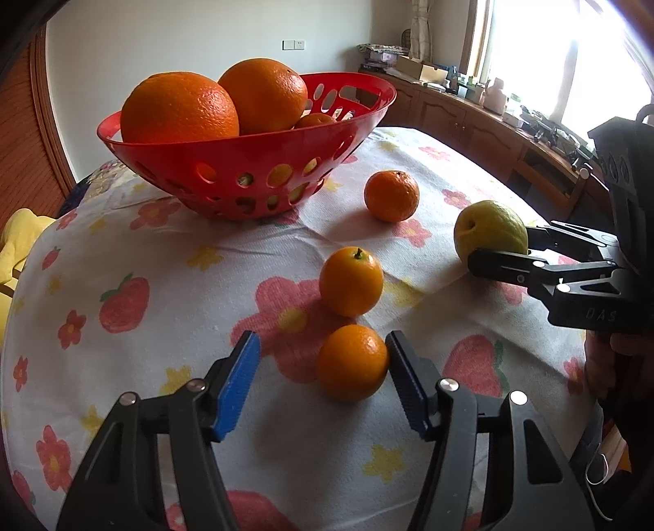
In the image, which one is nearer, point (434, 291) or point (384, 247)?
point (434, 291)

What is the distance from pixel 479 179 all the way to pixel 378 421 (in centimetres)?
33.1

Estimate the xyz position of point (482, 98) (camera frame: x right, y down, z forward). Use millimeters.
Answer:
(979, -1074, 1048)

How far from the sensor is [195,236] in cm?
17.9

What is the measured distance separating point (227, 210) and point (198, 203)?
0.022m

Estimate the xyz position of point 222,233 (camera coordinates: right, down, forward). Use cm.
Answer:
(-7.9, -2.9, 18.2)

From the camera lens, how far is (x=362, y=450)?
0.312 ft

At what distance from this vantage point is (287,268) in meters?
0.164

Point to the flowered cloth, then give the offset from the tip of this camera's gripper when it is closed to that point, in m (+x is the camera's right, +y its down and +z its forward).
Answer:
(123, 253), offset (-0.172, -0.049, 0.032)

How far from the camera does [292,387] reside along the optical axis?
0.115m

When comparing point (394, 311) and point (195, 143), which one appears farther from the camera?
point (394, 311)

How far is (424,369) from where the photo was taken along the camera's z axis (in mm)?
82

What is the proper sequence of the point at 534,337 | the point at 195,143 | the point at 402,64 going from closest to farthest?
the point at 195,143, the point at 534,337, the point at 402,64

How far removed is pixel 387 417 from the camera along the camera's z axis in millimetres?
106

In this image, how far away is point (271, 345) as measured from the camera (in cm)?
12.9

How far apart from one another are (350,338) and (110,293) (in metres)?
0.175

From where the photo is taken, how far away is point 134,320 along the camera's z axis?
127 mm

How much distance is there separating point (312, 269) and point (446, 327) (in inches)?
3.72
